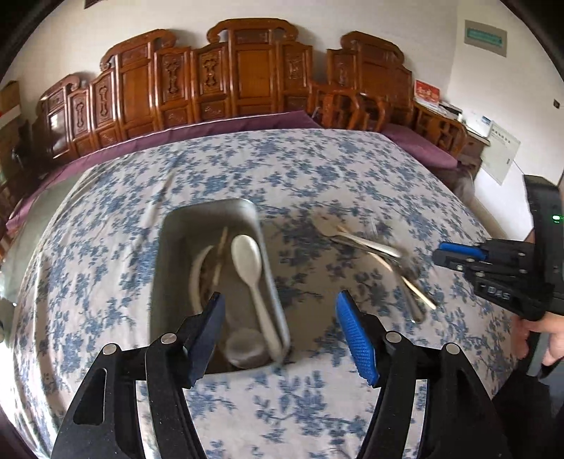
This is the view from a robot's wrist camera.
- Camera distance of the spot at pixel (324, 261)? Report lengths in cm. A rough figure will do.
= 28
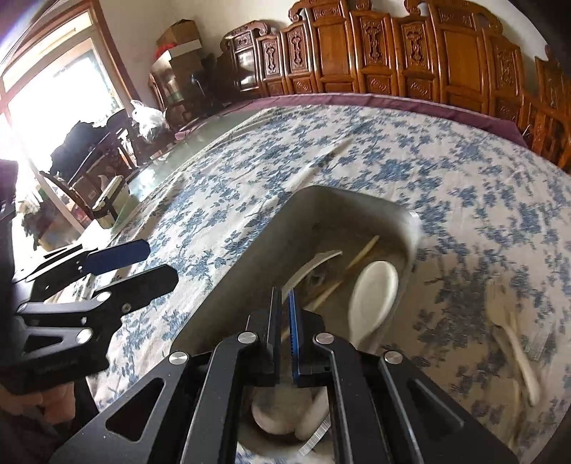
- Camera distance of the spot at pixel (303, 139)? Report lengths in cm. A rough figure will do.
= 41
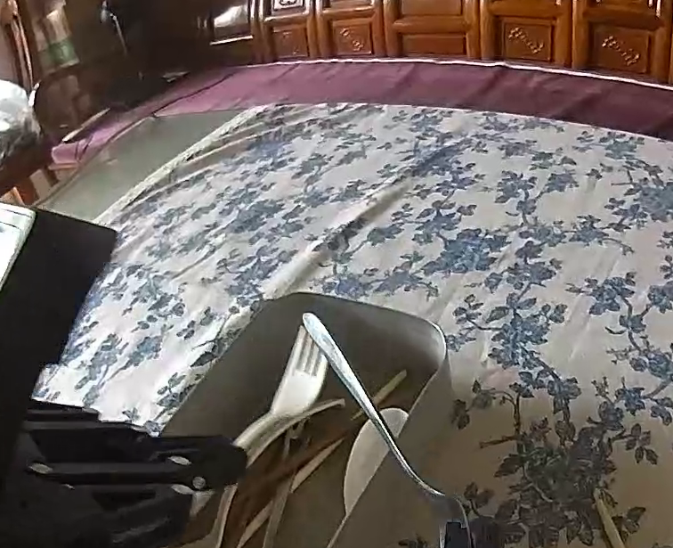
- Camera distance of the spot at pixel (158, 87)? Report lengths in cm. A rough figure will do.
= 173
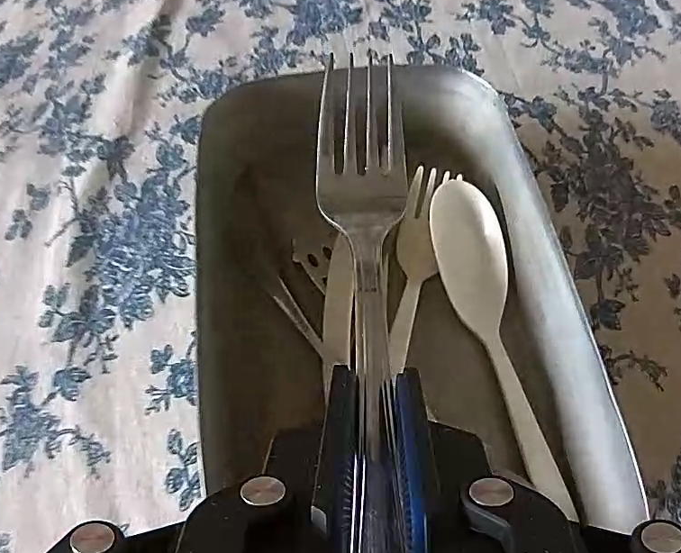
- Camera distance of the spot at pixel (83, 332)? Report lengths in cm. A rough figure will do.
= 22
